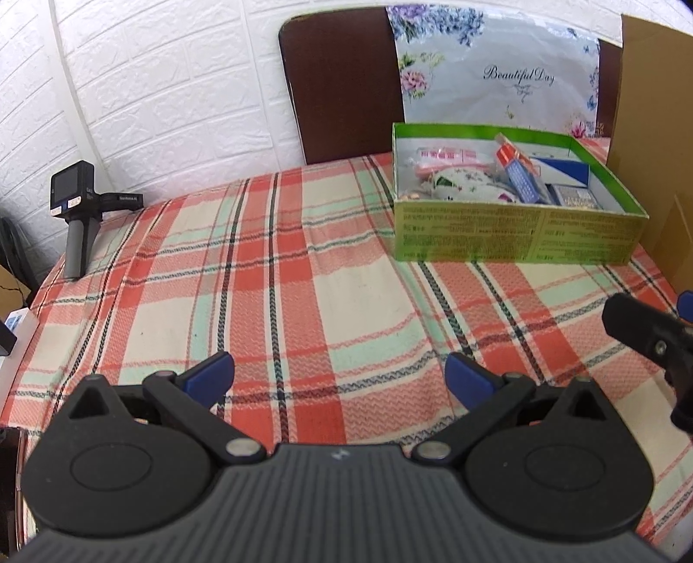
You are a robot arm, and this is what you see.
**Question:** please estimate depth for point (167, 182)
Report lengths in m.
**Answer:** approximately 0.510 m

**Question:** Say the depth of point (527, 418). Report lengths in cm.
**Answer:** approximately 8.0 cm

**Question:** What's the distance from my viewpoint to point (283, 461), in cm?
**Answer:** approximately 5.6 cm

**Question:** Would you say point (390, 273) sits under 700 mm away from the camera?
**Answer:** yes

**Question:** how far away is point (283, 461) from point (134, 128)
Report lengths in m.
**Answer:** approximately 0.585 m

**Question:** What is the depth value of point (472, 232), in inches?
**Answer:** approximately 10.5 in

